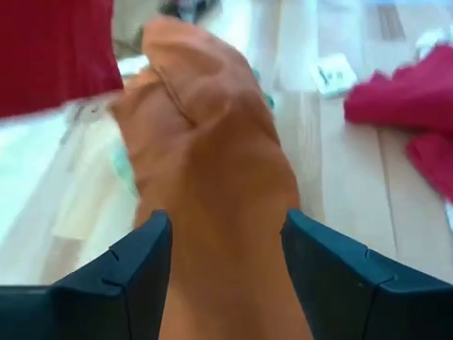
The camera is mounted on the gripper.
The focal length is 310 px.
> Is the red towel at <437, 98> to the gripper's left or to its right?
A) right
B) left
A
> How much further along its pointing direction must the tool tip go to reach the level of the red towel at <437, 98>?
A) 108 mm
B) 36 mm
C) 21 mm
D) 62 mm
A
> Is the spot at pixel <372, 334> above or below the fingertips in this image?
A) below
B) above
A
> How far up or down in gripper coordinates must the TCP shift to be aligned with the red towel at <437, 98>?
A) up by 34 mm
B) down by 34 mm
A
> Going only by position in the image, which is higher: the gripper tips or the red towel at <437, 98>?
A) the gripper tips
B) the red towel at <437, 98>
B
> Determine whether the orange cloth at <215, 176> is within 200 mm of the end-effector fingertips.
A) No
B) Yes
B
